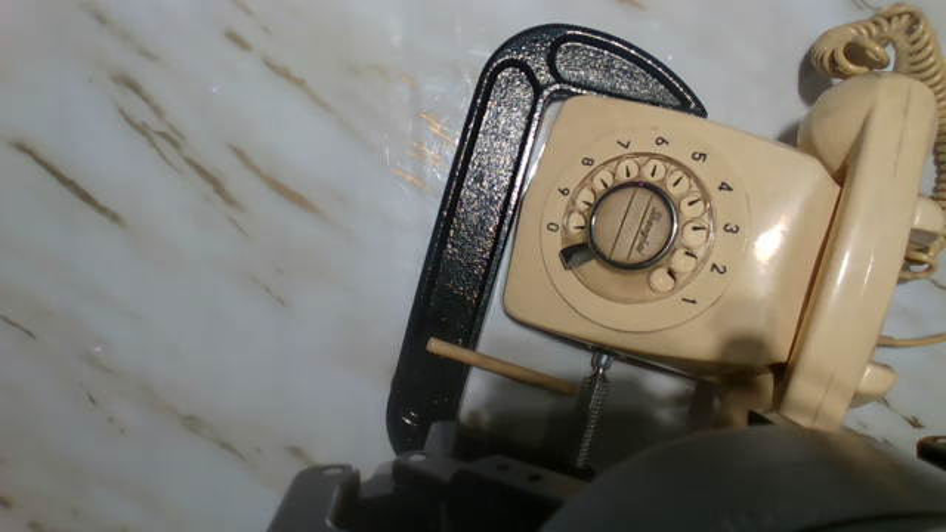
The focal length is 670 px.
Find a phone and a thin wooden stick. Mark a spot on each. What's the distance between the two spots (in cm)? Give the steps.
Phone: at (711, 241), depth ≈ 33.2 cm
Thin wooden stick: at (458, 353), depth ≈ 40.1 cm
Difference in the image plane ≈ 14.3 cm
Depth difference = 40.1 - 33.2 = 6.9 cm
Distance = √(difference in the image plane² + depth difference²) = √(14.3² + 6.9²) = 15.9 cm
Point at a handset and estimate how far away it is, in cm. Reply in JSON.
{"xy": [865, 133], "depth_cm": 32.2}
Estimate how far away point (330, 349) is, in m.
0.428
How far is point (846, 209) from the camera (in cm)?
32.0
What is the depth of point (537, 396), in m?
0.429
